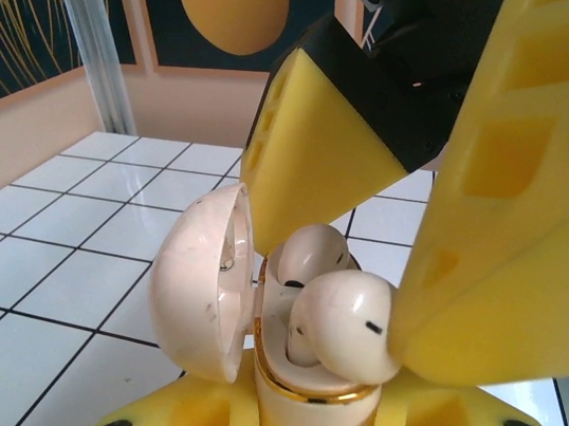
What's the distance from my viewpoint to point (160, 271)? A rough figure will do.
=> roughly 7cm
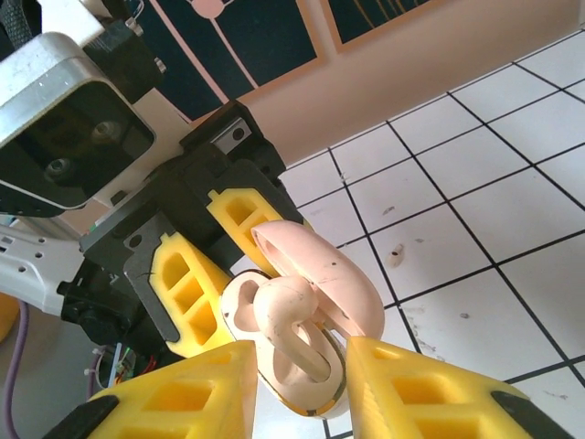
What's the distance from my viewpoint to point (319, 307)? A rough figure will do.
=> roughly 10cm
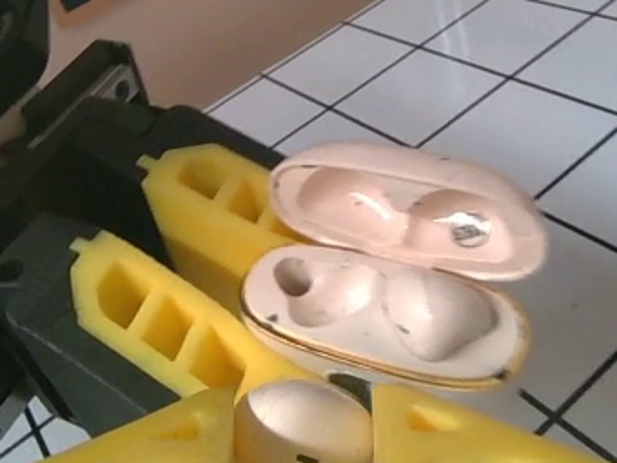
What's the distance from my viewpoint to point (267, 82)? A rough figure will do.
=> roughly 63cm
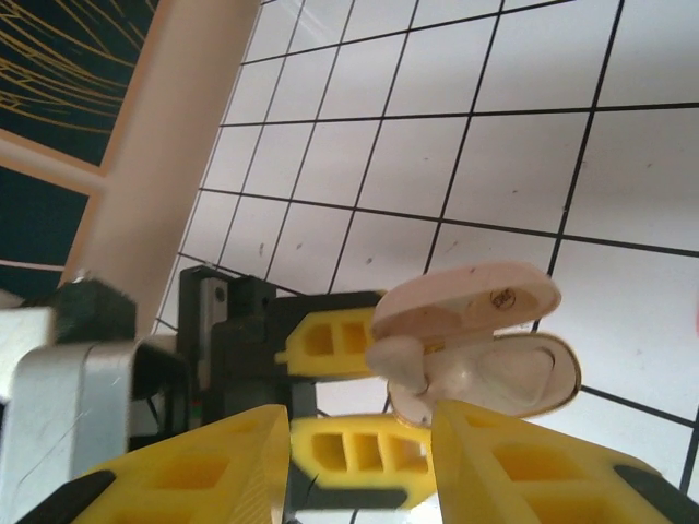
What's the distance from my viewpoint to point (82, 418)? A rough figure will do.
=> roughly 8cm
